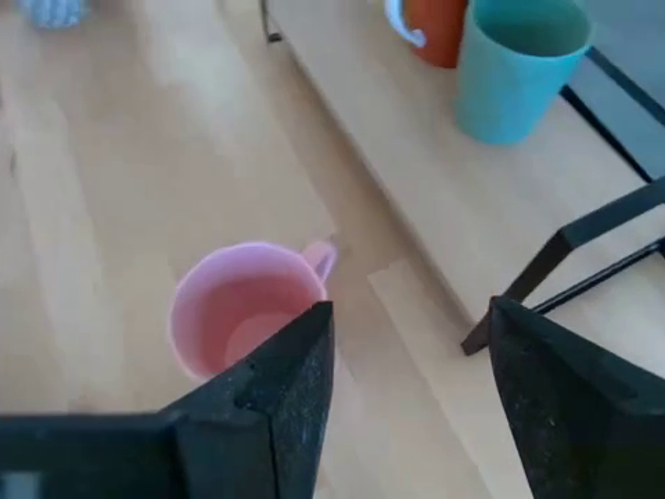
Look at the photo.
Q1. Along the approach direction, how far must the gripper still advance to reach the blue-grey mug at x=525, y=39? In centimetres, please. Round it. Digits only.
A1. 31

Q2. If the gripper were to line up with the pink mug at x=254, y=283, would it shift left or right?
A2. left

Q3. The blue-grey mug at x=525, y=39 sits on which side of the fingers, left or right?
A3. right

Q4. Up or down in the image to point at the blue-grey mug at x=525, y=39?
A4. up

Q5. Report the distance the pink mug at x=254, y=283 lies ahead of the fingertips along the gripper's heading. In centimetres, please. Round it. Digits only.
A5. 18

